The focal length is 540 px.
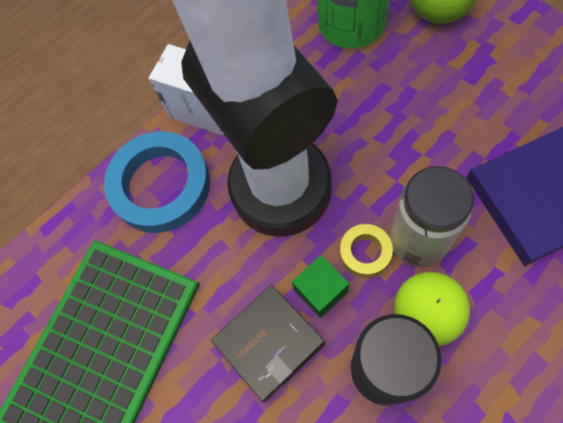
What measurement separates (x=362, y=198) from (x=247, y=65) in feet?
0.949

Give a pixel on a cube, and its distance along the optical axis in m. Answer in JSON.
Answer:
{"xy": [320, 285], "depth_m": 0.520}

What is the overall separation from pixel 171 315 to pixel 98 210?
160 millimetres

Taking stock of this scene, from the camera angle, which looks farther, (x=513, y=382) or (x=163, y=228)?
(x=163, y=228)

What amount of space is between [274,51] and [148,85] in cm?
153.7

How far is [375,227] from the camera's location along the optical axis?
0.558 metres

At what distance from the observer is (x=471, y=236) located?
56.5 cm

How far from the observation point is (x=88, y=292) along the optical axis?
0.566 metres

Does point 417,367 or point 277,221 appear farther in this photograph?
point 277,221

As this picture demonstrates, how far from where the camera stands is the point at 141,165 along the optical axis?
24.88 inches

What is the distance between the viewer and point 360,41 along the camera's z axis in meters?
0.647

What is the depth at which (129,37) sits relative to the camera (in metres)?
1.857

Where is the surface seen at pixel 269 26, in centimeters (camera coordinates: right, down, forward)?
(-0.7, -10.9, 31.6)

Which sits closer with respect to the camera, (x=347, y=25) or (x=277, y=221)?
(x=277, y=221)

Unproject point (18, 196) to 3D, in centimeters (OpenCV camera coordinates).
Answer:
(-81.9, -4.5, 166.9)

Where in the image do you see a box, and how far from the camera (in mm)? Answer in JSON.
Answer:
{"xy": [267, 343], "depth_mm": 516}

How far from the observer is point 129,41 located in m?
1.850

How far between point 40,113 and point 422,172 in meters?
1.628

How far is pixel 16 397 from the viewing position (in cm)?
53.1
